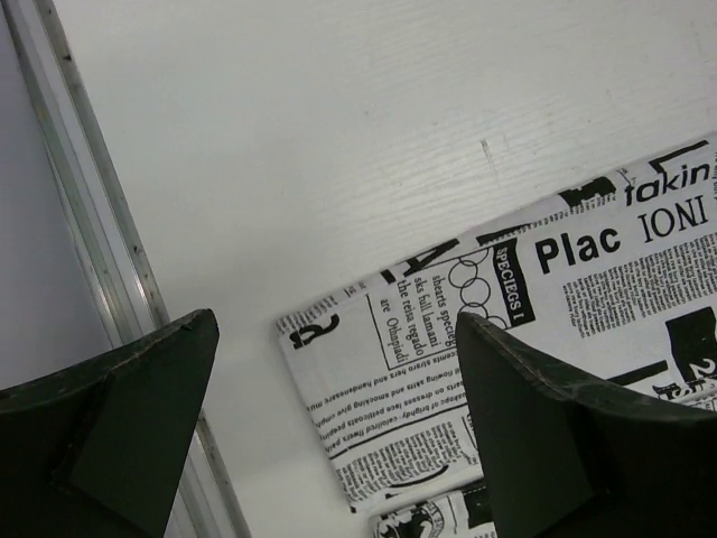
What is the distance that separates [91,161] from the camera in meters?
0.27

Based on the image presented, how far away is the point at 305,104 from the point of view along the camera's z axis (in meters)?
0.26

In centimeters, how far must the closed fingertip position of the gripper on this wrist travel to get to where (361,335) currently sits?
12.1

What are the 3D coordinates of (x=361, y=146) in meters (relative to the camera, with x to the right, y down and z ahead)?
(0.007, -0.076, 0.265)

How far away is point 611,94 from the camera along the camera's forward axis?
0.27 metres

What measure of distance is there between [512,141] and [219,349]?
0.22 metres

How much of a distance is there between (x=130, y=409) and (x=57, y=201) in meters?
0.24

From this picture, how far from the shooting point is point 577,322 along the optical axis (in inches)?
10.90

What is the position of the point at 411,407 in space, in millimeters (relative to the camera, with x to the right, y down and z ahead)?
(38, 83, 274)

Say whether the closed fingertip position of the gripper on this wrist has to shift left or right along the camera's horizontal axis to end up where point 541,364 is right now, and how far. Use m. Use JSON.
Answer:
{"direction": "right", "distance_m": 0.047}

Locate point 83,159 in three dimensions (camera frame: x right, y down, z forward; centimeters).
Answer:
(-16.4, -7.0, 26.8)

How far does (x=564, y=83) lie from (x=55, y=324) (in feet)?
1.08

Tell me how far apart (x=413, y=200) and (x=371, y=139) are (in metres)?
0.04

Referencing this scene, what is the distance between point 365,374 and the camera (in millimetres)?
270

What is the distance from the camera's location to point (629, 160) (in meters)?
0.28

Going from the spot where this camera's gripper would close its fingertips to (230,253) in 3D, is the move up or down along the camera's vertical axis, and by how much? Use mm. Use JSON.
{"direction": "up", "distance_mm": 28}

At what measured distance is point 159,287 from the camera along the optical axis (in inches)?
10.39

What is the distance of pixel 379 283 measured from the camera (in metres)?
0.27

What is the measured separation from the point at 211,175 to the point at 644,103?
0.27m

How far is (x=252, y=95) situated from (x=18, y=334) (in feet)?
0.58

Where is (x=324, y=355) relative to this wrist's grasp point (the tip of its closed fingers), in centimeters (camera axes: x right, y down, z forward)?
(-1.0, 3.3, 11.8)

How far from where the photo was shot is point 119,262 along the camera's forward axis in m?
0.27
